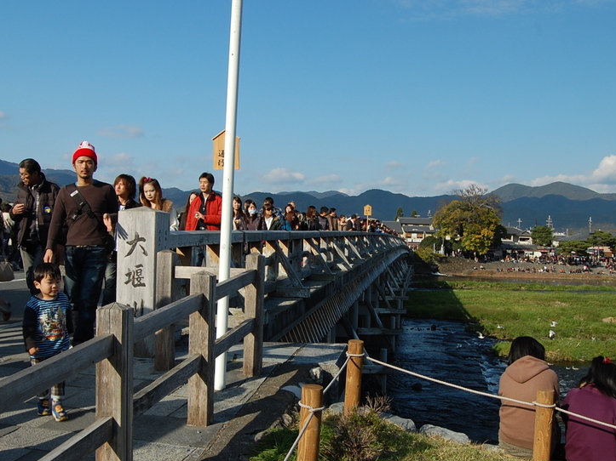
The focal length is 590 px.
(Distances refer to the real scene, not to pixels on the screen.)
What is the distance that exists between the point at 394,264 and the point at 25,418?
39.7m

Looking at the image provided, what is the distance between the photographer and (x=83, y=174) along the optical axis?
5.64 metres

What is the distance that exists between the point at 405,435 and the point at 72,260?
3491 mm

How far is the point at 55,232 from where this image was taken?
18.7ft

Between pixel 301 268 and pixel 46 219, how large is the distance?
555cm

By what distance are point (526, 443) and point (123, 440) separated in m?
3.68

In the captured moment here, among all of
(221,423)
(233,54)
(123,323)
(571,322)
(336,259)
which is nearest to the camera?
(123,323)

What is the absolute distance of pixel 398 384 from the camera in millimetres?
18805

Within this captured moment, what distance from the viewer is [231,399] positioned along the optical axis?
500 cm

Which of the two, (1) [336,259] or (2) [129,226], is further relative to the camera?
(1) [336,259]

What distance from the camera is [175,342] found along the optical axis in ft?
22.3

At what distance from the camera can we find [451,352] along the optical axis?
24266 mm

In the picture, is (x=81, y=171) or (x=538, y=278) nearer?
(x=81, y=171)

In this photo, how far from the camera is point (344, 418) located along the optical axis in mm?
4998

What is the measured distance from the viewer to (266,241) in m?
8.68

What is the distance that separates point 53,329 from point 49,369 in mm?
2000

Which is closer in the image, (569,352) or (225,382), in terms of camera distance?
(225,382)

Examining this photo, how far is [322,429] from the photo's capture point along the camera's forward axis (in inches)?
184

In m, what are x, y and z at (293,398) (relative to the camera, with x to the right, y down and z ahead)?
(-0.13, 1.46, 5.07)

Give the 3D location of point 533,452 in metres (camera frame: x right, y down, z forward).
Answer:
(1.91, 1.88, 4.93)

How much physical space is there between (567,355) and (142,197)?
18760 mm

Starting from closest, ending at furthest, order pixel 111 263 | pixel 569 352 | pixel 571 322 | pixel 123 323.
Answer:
pixel 123 323 → pixel 111 263 → pixel 569 352 → pixel 571 322

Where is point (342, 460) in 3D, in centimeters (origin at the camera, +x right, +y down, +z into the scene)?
(25, 168, 424)
